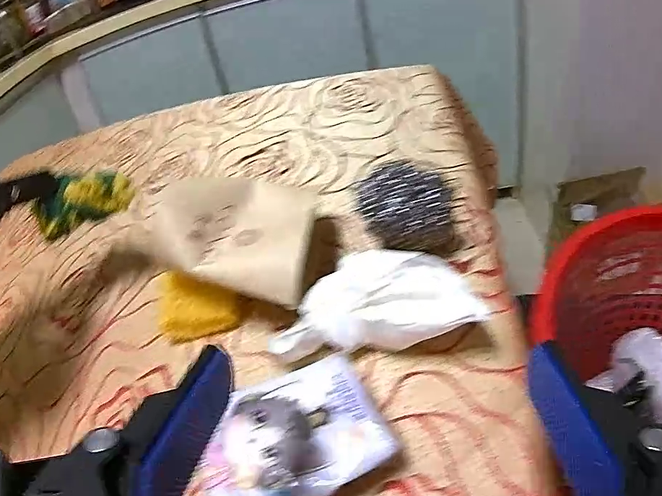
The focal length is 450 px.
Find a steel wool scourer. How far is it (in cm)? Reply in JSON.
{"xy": [408, 206], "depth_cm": 22.7}
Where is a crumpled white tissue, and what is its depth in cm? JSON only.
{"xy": [390, 300], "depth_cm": 19.6}
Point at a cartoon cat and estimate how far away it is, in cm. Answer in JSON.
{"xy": [297, 433], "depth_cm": 15.1}
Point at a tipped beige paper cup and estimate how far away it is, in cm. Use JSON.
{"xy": [246, 242], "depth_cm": 21.6}
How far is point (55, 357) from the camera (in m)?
0.222
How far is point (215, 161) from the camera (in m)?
0.370
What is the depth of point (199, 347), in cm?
22.1
